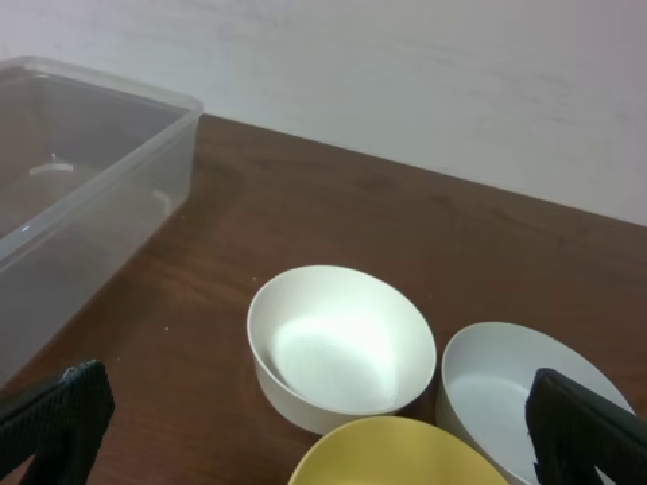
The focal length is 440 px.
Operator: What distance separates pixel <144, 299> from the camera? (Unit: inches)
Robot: 13 inches.
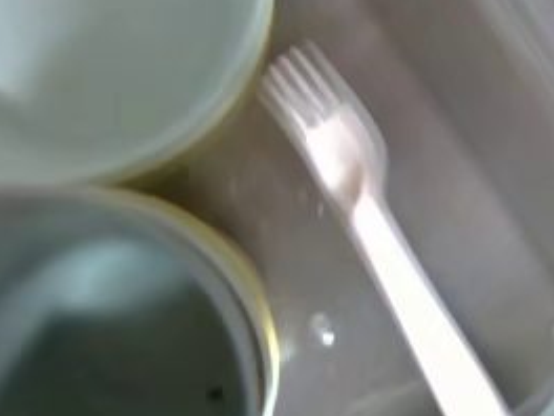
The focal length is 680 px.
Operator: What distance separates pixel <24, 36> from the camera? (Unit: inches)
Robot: 9 inches.
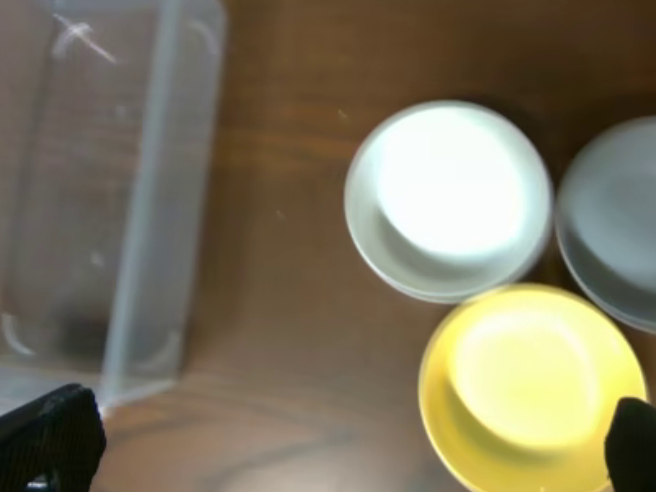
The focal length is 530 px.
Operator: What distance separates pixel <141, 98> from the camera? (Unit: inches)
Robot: 17 inches.
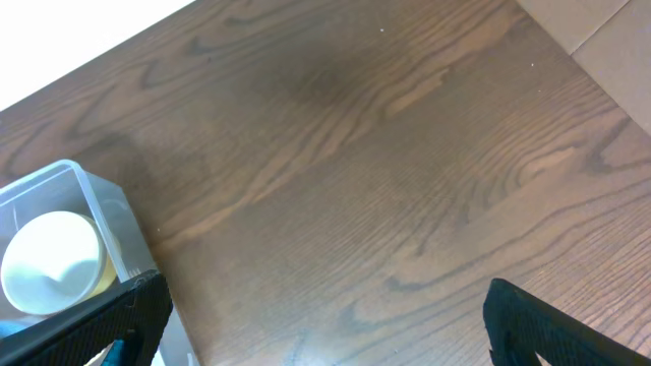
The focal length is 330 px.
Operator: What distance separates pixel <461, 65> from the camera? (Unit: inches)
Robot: 19 inches.
